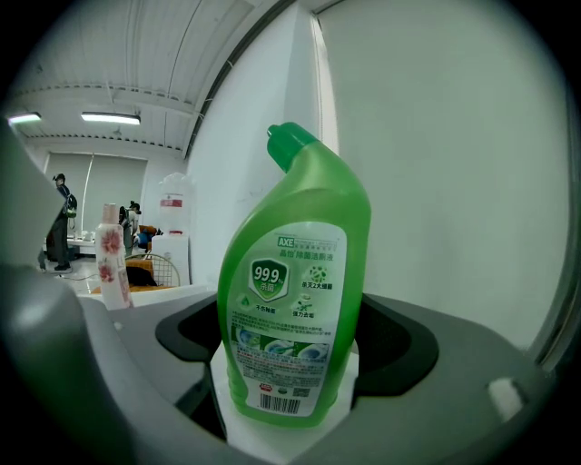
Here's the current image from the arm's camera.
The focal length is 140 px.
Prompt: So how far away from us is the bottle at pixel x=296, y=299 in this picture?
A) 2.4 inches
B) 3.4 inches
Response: A) 2.4 inches

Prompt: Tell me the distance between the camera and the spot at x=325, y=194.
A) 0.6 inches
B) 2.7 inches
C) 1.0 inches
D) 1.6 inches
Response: B) 2.7 inches

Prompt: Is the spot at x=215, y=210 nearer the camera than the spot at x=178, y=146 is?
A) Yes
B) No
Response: A) Yes

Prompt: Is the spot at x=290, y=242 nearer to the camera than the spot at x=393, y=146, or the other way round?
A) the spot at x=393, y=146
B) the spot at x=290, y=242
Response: B) the spot at x=290, y=242

